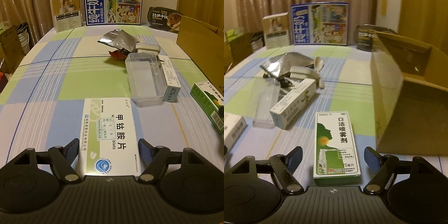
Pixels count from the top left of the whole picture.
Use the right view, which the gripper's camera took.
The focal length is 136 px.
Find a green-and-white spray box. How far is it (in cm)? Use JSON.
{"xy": [335, 145], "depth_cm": 17.5}
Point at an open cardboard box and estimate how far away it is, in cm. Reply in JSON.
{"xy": [415, 99], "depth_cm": 12.5}
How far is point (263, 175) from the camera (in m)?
0.153
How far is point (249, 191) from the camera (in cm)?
4.6
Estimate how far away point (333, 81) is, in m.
0.360
